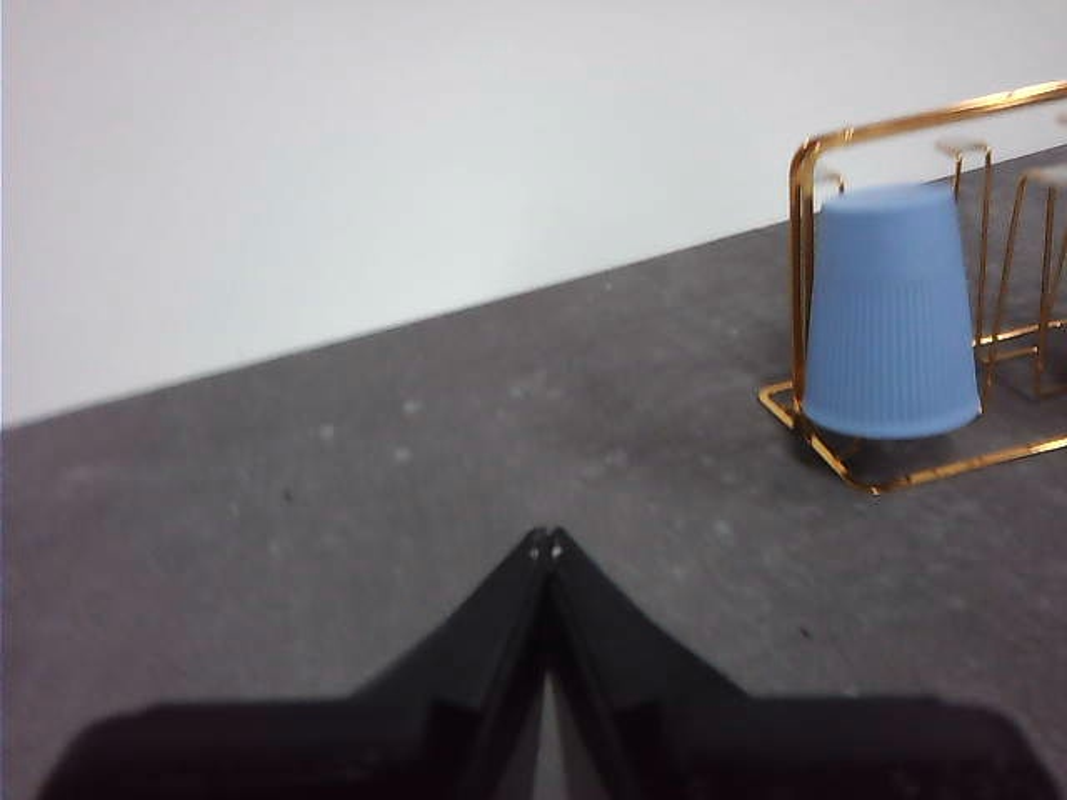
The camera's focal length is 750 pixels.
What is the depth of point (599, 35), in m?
0.70
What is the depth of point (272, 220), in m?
0.68
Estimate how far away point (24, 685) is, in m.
0.37
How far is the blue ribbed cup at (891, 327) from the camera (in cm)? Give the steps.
True size: about 11.7 cm
Opposite edges: (891, 187), (891, 437)
Apparent size = 437 - 187 = 250 px
Depth = focal length * true size / apparent size = 750 * 11.7 / 250 = 35.1 cm
